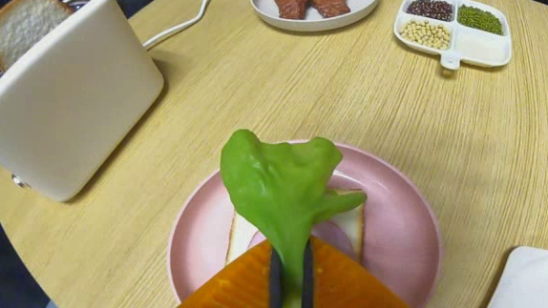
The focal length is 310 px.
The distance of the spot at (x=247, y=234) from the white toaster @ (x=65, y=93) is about 22.4 centimeters.
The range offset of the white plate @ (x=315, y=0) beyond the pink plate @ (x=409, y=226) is 20.2 centimeters.
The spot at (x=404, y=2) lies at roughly 38.1 centimeters from the camera.
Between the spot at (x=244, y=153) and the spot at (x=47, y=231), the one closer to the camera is the spot at (x=244, y=153).
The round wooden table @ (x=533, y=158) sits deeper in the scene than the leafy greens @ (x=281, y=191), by 8.5 centimeters.
